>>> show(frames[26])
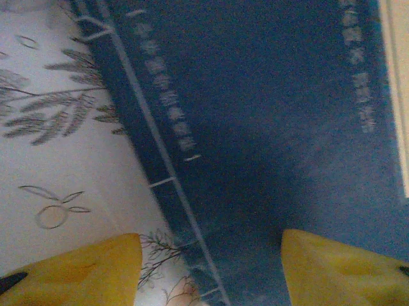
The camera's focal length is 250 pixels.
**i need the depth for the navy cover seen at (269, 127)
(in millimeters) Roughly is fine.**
Roughly 89 mm.

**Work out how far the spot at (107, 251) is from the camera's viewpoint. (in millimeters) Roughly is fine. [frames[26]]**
Roughly 76 mm.

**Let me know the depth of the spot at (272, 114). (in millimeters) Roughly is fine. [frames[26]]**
Roughly 88 mm.

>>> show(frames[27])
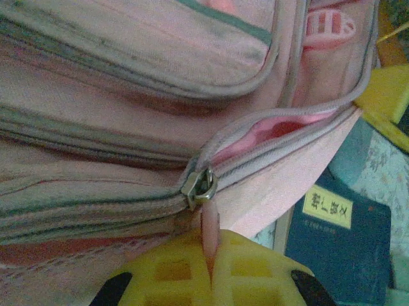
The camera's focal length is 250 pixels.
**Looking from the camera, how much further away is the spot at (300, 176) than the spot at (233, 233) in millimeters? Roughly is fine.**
Roughly 51 mm.

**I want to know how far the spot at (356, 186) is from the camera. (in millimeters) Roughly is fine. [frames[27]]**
Roughly 335 mm.

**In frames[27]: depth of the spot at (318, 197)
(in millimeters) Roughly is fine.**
Roughly 251 mm.

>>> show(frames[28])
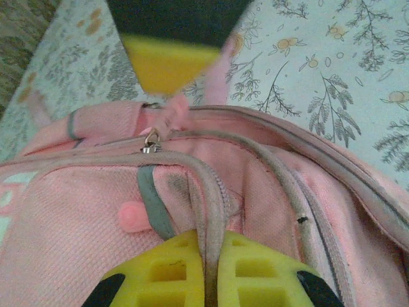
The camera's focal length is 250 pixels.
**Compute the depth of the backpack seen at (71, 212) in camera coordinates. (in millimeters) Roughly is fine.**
Roughly 126 mm.

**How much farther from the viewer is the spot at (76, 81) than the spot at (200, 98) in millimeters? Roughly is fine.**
Roughly 129 mm.

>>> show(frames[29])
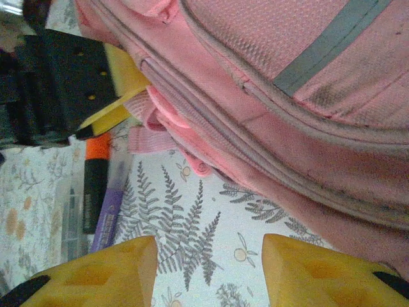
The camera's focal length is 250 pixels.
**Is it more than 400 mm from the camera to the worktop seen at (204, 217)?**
No.

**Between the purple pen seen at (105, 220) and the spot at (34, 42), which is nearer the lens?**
The spot at (34, 42).

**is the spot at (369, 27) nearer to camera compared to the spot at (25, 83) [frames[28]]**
Yes.

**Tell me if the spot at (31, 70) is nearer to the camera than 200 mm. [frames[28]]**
No.

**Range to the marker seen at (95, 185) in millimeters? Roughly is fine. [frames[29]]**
Roughly 244 mm.

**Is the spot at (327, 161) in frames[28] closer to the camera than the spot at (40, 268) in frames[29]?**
Yes.

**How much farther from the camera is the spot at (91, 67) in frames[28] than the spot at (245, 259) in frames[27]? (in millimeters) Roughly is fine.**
323 mm.

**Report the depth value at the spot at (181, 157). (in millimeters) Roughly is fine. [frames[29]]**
Roughly 203 mm.

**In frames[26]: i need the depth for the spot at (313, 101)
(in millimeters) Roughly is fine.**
Roughly 90 mm.

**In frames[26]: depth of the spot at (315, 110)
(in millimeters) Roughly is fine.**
Roughly 91 mm.

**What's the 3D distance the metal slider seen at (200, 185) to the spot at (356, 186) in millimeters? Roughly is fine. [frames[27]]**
Roughly 319 mm.

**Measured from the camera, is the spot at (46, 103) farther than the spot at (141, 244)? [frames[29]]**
Yes.

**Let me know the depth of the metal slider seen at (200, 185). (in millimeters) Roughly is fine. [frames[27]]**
Roughly 93 mm.

